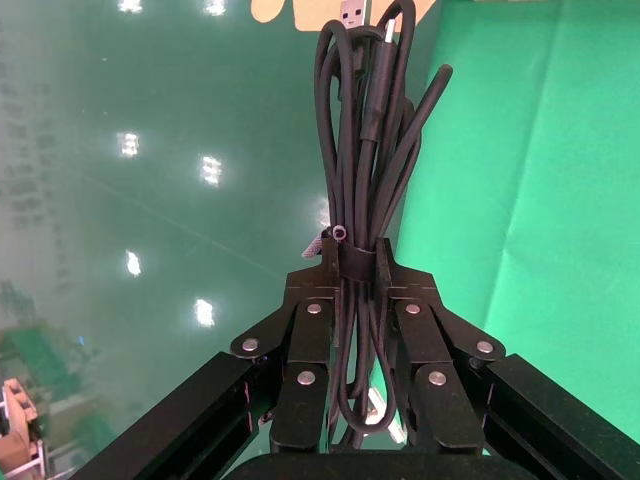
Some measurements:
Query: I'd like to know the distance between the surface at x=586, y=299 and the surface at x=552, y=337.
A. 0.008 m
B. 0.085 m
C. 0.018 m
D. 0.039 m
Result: D.
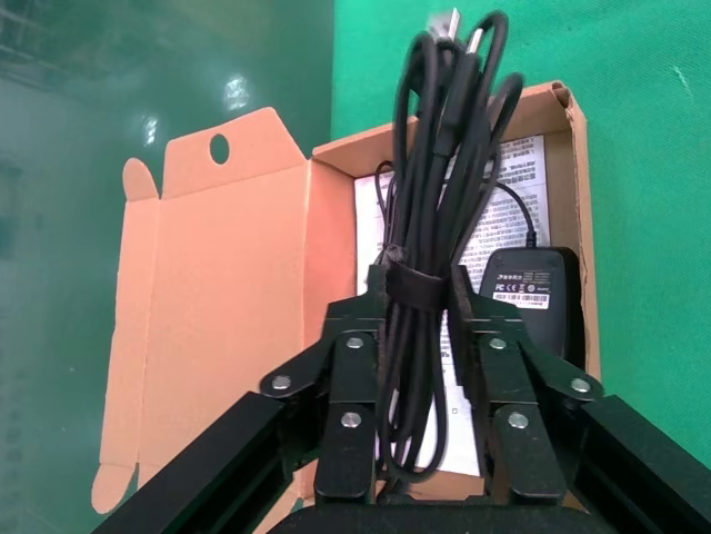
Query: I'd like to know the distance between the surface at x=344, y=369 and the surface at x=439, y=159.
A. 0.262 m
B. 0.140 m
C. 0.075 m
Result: C.
